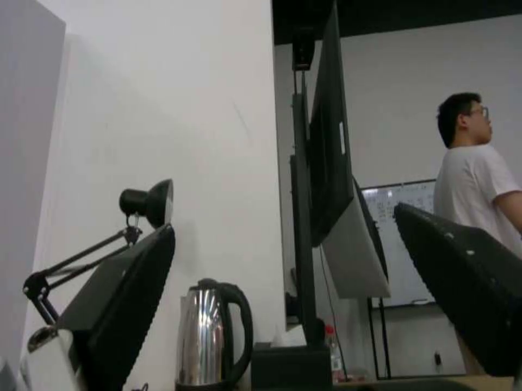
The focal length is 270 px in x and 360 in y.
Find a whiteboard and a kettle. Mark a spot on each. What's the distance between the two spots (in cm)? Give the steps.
Whiteboard: pixel (408, 289), depth ≈ 255.2 cm
Kettle: pixel (207, 368), depth ≈ 67.0 cm
Offset in the image plane ≈ 160.4 cm
Depth offset = 255.2 - 67.0 = 188.2 cm
Distance = sqrt(offset in the image plane^2 + depth offset^2) = sqrt(160.4^2 + 188.2^2) = 247.3 cm
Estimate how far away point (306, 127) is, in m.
1.025
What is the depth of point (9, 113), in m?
0.839
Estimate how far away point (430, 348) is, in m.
2.538
